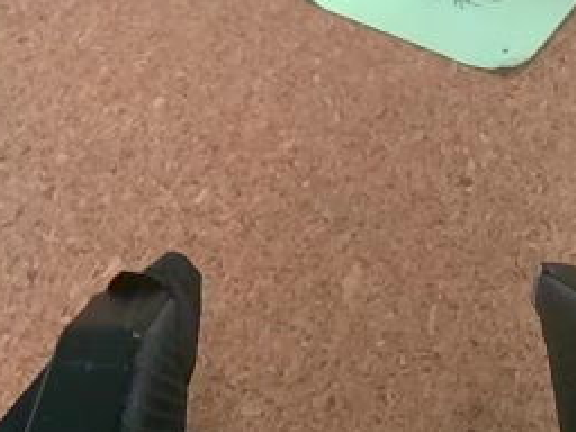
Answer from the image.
Operator: Pick the farther one: the spot at pixel (x=104, y=75) or the spot at pixel (x=361, y=248).
a: the spot at pixel (x=104, y=75) b: the spot at pixel (x=361, y=248)
Robot: a
Operator: What's the depth to the spot at pixel (x=102, y=244)?
a: 18.5 centimetres b: 57.1 centimetres c: 32.5 centimetres d: 100.3 centimetres
Robot: a
Operator: distance from camera to the spot at pixel (x=469, y=208)?
a: 8.7 centimetres b: 18.1 centimetres
Robot: b
Operator: Find the distance between the spot at pixel (x=448, y=199) and the camera.
a: 18.3 centimetres b: 10.1 centimetres
Robot: a
Operator: How far does the spot at pixel (x=451, y=426) lie from the point of view of this shot?
a: 14.8 centimetres b: 8.0 centimetres c: 50.1 centimetres d: 27.2 centimetres
Robot: a
